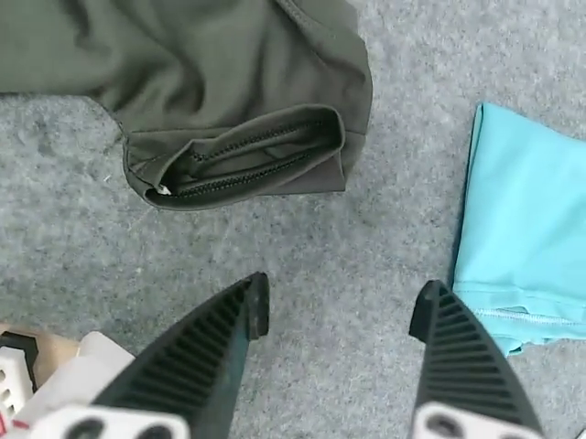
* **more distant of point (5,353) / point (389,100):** Point (389,100)
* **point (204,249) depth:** 0.229 m
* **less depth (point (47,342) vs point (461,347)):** Point (461,347)
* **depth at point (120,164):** 0.212 m
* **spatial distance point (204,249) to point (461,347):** 0.161 m
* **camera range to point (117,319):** 0.212 m
